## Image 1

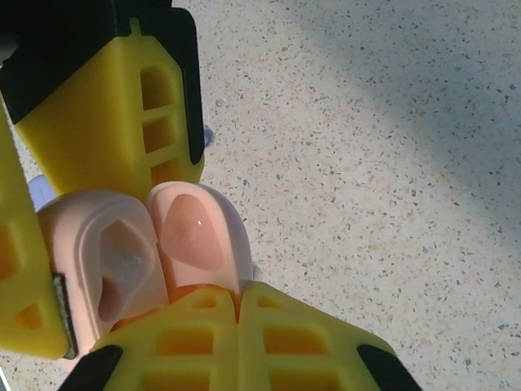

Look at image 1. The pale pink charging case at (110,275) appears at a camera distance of 78 mm.
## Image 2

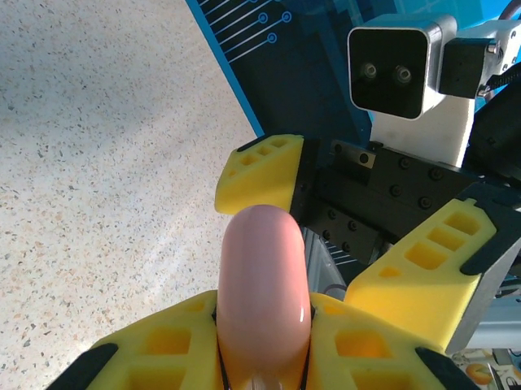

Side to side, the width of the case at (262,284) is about 19 mm.
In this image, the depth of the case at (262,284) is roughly 64 mm.
